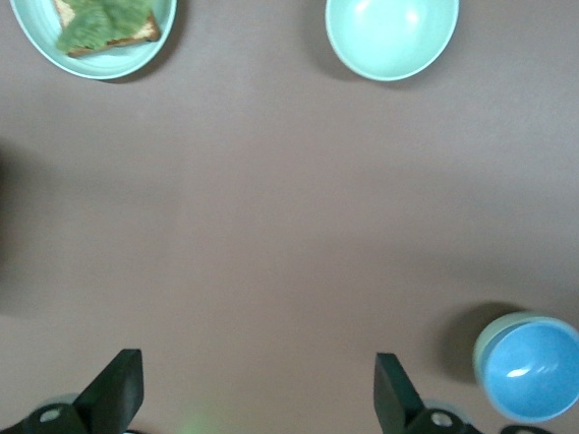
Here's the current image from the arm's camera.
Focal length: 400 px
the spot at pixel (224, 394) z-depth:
62 cm
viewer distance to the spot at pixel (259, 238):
54 cm
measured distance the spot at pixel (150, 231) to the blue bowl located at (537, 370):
57 cm
